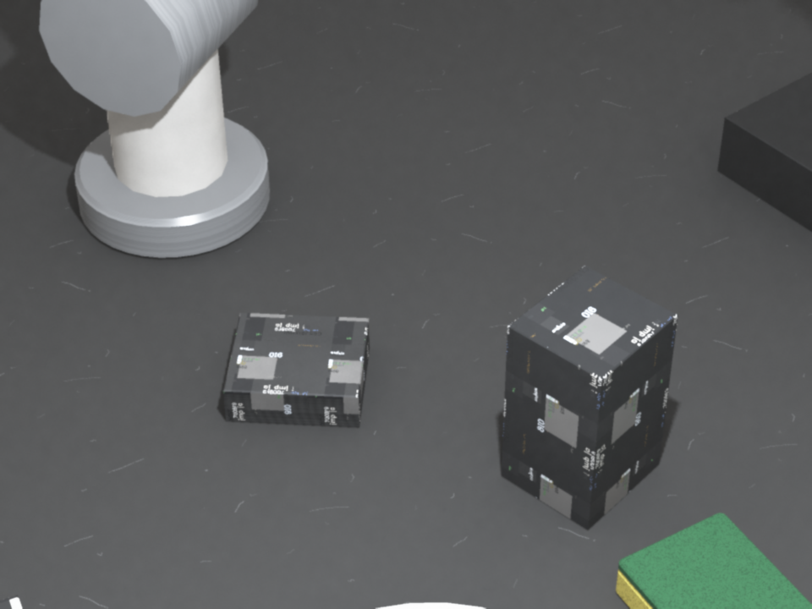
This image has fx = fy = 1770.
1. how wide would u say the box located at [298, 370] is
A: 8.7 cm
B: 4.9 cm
A: 8.7 cm
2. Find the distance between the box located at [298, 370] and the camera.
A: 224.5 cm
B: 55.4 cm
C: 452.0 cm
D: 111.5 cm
D: 111.5 cm
